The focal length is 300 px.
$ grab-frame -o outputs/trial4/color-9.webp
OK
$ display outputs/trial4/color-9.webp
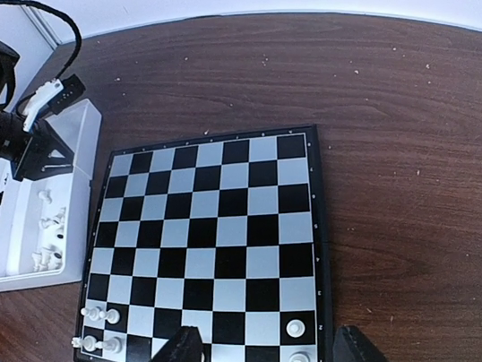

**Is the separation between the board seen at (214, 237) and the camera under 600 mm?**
Yes

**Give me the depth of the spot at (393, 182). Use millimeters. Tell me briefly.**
Roughly 301 mm from the viewpoint.

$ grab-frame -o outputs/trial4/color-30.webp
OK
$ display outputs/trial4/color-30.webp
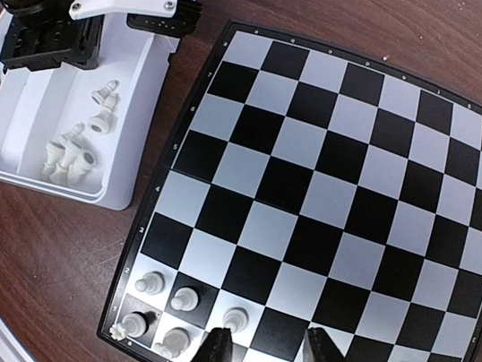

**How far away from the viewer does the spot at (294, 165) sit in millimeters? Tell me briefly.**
I'd estimate 204 mm.

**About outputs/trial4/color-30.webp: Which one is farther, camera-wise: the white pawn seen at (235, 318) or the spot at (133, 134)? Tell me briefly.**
I think the spot at (133, 134).

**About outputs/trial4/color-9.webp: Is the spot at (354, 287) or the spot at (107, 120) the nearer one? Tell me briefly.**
The spot at (354, 287), I think.

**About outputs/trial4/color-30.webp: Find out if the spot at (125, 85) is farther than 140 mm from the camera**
Yes

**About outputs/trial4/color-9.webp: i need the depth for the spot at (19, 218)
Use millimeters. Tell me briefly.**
The depth is 413 mm.

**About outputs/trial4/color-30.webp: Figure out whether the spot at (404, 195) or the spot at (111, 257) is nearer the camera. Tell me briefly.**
Pretty sure it's the spot at (404, 195).

